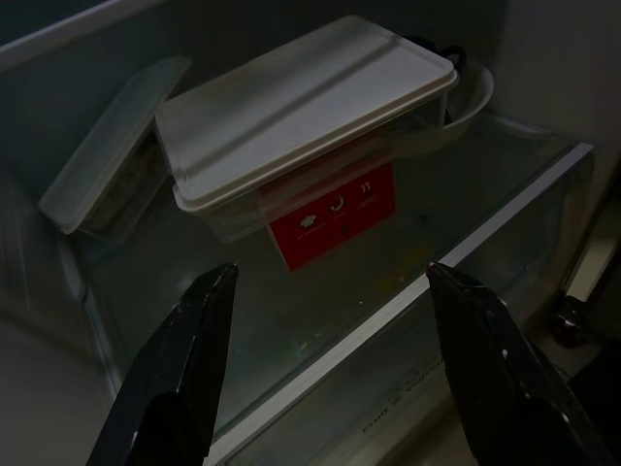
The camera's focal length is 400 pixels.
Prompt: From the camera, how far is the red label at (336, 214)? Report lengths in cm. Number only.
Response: 31.2

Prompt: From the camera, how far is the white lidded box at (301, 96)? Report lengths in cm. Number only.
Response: 28.6

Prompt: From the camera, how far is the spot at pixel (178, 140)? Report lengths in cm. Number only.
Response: 28.7

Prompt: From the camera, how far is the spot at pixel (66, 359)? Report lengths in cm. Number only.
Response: 27.6

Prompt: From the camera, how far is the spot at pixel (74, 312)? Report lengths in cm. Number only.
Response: 33.9

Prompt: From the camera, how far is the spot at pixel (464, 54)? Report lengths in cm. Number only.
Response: 38.0

